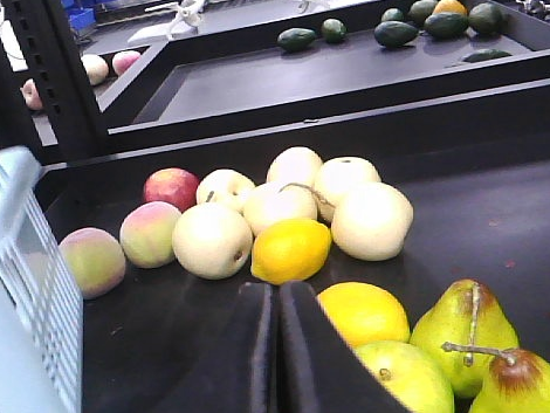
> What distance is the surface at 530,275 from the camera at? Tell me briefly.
536 mm or so.
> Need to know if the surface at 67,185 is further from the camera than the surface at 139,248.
yep
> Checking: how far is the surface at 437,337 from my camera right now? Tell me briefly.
That's 410 mm.
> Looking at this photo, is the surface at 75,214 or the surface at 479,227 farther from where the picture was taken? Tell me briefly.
That would be the surface at 75,214.
